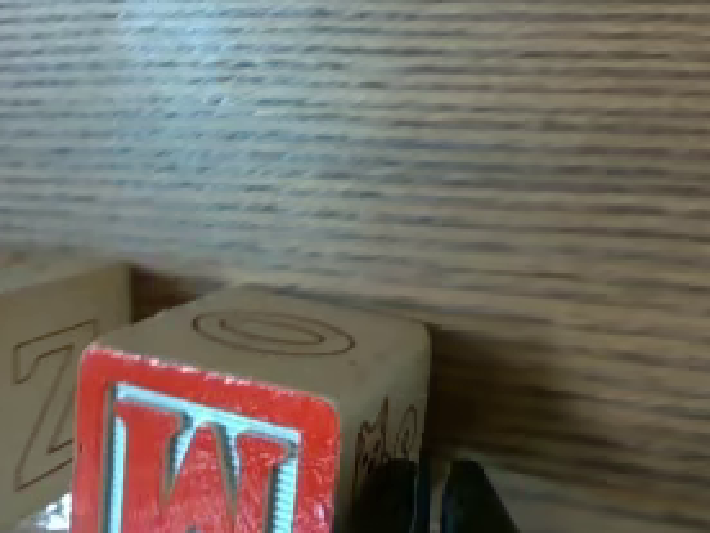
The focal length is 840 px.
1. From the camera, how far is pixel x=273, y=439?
Roughly 8.4 cm from the viewpoint.
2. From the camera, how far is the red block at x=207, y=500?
Roughly 8.8 cm from the viewpoint.
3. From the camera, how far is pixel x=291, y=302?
Roughly 11.1 cm from the viewpoint.
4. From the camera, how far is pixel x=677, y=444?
Roughly 9.8 cm from the viewpoint.
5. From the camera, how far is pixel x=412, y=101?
Roughly 10.3 cm from the viewpoint.
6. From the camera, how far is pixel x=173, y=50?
Roughly 11.5 cm from the viewpoint.
